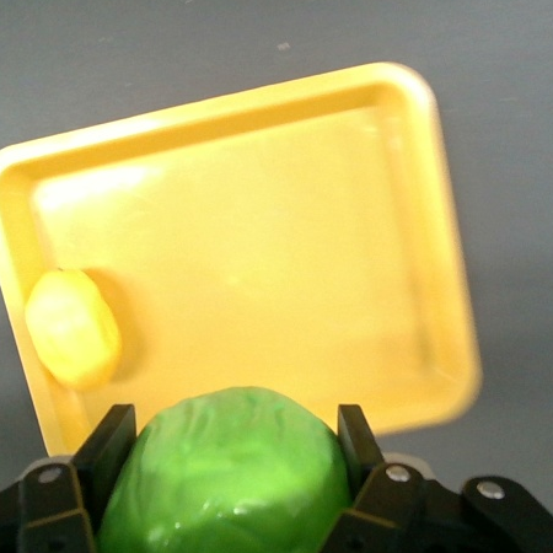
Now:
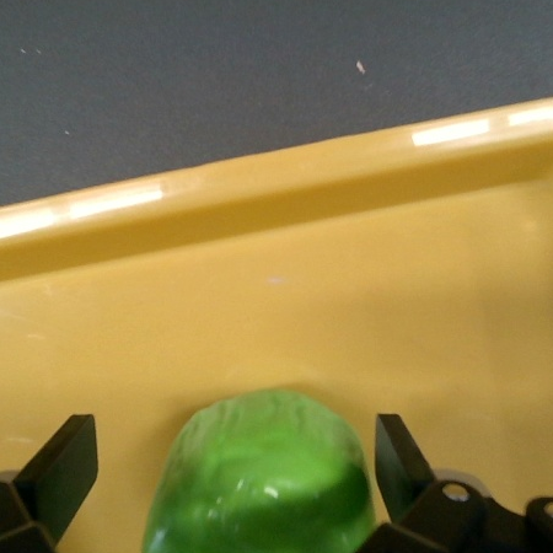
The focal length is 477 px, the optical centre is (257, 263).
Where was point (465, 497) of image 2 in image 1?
on the gripper
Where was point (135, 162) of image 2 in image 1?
[165, 100]
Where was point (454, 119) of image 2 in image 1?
[325, 75]
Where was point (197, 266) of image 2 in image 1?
[200, 154]
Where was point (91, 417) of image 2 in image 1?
on the gripper
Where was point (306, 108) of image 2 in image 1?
[255, 69]
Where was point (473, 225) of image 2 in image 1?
[342, 130]
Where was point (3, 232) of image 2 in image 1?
[104, 136]
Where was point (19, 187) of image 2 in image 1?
[103, 115]
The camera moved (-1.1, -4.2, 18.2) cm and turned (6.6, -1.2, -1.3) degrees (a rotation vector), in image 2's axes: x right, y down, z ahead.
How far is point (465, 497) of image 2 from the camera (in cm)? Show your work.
In image 1: it moves with the camera, so can't triangulate
Depth by eye ≈ 10.1 cm
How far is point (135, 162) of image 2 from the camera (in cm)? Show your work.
In image 1: (165, 100)
Lens distortion: small
Without the rotation = (165, 100) rotated by (-6.6, 1.2, 1.3) degrees = (181, 158)
Shift in x = 181 − 135 = 46 px
Pixels from centre = 181 − 257 = -76 px
Depth = (focal length × move right − pixels from centre × move ahead) ÷ shift = (477 × (-1.1) − (-76) × 18.2) ÷ 46 = (-524.7 − (-1383.2)) ÷ 46 = 858.5 ÷ 46 = 18.7 cm
